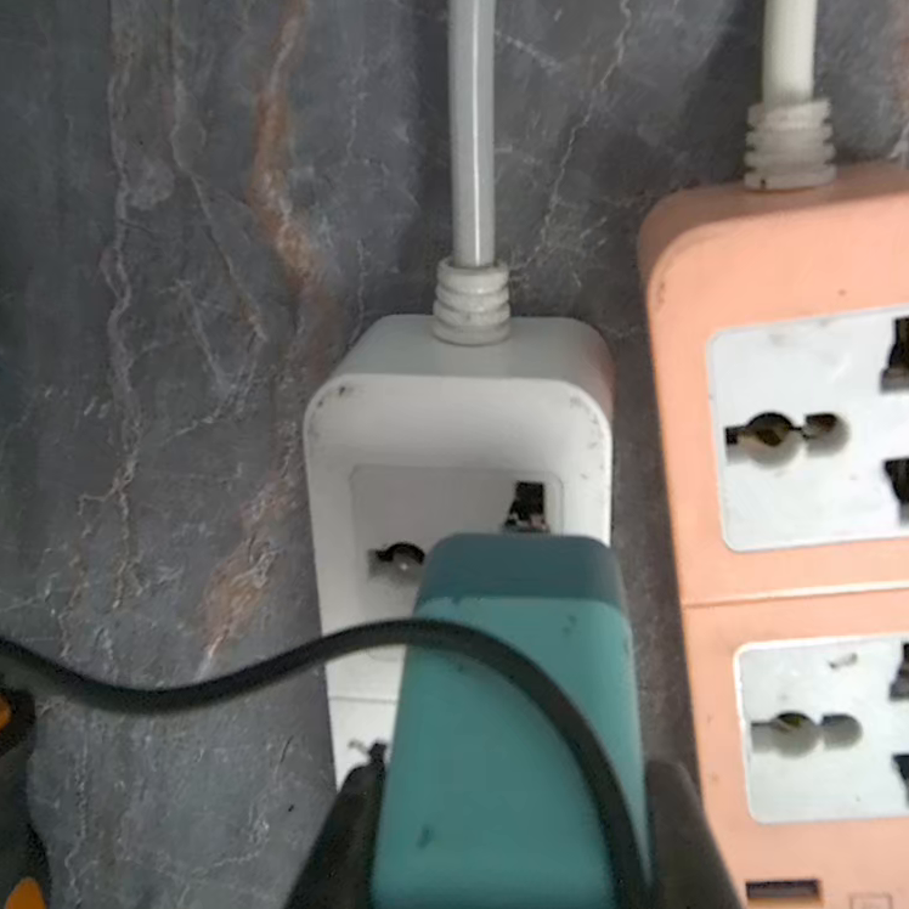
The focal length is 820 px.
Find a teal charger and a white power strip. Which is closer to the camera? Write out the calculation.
Teal charger: at (490, 860), depth ≈ 7.6 cm
White power strip: at (457, 440), depth ≈ 12.5 cm
Compare the depths: 7.6 < 12.5
Closer: teal charger
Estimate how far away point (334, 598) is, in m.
0.14
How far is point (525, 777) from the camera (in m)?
0.08
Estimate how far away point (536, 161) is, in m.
0.14
